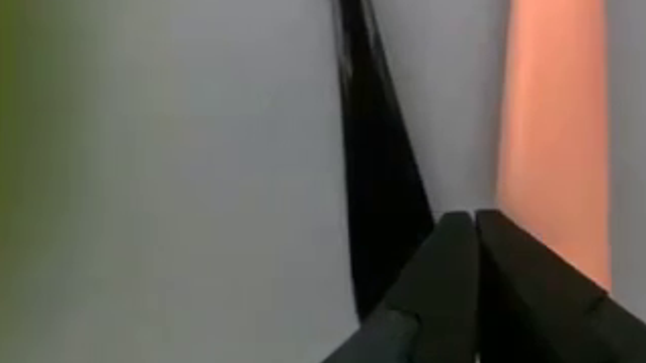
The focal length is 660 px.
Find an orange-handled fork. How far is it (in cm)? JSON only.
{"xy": [555, 63], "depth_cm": 10.8}
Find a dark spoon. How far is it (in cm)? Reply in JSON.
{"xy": [347, 43], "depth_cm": 11.4}
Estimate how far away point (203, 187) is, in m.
0.115
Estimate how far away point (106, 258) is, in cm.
11.5
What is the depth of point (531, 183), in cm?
10.8
